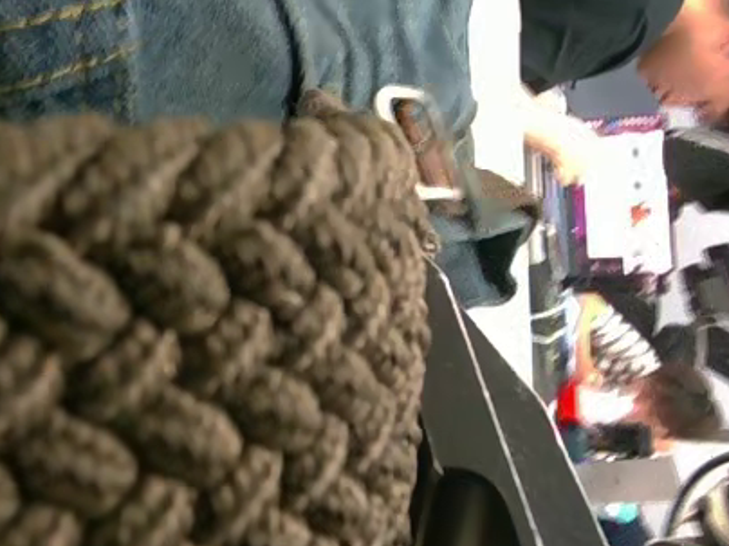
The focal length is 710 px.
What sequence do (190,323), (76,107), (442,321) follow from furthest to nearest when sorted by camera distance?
1. (76,107)
2. (442,321)
3. (190,323)

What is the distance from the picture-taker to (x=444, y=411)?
6.8 centimetres

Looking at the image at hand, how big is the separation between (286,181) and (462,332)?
0.028 m

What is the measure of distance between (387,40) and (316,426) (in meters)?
0.229

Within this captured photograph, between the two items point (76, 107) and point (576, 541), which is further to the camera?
point (76, 107)

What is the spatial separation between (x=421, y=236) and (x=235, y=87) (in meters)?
0.077

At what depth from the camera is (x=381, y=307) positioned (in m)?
0.061

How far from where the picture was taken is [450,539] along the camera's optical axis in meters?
0.064

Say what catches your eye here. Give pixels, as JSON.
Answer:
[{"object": "person", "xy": [639, 29]}]

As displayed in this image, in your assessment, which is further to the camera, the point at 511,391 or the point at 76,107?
the point at 76,107

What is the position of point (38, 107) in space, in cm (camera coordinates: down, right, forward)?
(-2.4, -4.8, 10.0)

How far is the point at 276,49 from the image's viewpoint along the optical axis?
0.137 meters

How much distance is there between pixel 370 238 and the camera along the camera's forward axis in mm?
60

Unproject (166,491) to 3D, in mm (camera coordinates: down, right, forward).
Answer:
(16, -14, 52)

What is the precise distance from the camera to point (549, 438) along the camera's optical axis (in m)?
0.071

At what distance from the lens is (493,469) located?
0.064 meters

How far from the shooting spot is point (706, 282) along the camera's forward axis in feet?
0.910
